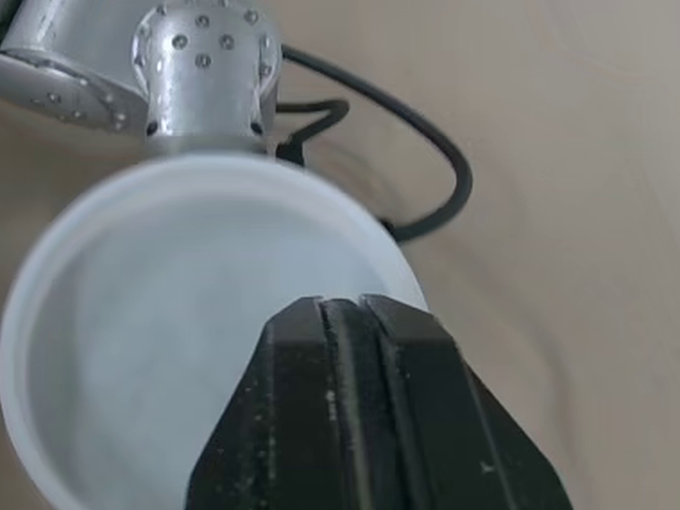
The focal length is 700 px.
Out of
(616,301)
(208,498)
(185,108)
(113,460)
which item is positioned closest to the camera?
(208,498)

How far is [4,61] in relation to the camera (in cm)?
23.9

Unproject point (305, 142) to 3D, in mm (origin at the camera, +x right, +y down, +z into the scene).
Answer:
(-17, -54, 333)

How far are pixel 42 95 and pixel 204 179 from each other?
0.551ft

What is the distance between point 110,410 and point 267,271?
33 mm

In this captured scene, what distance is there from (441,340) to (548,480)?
0.018 m

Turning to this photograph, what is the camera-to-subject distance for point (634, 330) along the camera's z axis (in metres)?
0.315

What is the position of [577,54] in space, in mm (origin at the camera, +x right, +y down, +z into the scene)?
(137, -116, 416)

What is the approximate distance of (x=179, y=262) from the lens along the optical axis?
4.41 inches

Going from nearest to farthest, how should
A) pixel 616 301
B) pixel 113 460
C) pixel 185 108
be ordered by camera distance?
pixel 113 460 → pixel 185 108 → pixel 616 301

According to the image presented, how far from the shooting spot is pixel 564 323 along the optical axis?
310 millimetres

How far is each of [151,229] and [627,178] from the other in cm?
31.1

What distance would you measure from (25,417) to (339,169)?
0.245 metres

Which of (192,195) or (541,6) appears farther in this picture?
(541,6)

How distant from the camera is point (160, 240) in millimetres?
111

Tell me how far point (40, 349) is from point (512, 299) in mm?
242

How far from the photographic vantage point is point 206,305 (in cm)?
11.2

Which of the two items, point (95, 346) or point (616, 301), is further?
point (616, 301)

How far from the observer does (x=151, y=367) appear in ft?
0.356

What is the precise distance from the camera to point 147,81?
0.240 metres

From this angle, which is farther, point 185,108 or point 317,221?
point 185,108

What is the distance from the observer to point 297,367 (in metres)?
0.070

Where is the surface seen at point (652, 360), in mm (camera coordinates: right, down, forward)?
(133, 45, 309)
